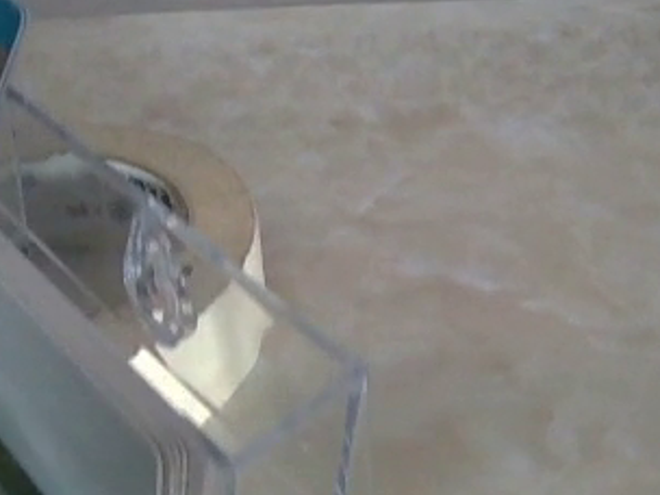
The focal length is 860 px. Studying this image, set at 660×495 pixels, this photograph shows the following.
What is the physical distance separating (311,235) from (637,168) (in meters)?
0.128

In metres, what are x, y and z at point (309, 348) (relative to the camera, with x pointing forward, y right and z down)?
(0.245, -0.005, 0.029)

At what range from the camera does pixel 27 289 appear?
129mm

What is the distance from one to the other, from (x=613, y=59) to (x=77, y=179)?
0.898 ft

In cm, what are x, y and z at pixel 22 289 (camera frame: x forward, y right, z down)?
(12.9, -4.5, 0.6)

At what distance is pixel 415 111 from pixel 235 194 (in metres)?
0.128

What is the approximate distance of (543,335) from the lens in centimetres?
25.2

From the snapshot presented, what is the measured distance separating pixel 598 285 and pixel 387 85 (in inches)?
5.71

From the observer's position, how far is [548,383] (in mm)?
237

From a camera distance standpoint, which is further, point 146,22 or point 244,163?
point 146,22

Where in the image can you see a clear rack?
(74,396)

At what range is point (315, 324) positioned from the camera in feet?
0.845

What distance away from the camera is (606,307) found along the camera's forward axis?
26.0cm

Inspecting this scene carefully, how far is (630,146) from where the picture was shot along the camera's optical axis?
0.330 m

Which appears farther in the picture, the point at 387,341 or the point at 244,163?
the point at 244,163

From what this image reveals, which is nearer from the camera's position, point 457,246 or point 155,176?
point 155,176

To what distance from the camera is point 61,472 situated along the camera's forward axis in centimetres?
12.8

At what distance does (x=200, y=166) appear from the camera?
0.859ft
